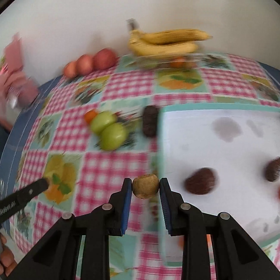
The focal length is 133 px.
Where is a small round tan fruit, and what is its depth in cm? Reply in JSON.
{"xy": [145, 185], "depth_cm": 11.5}
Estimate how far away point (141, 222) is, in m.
0.166
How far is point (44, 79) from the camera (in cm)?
47.3
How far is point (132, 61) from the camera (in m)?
0.355
